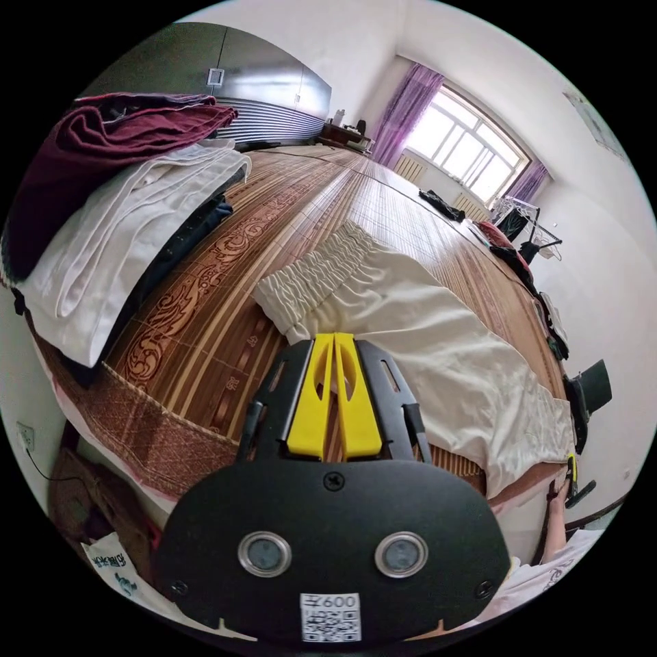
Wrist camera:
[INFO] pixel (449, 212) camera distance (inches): 68.8
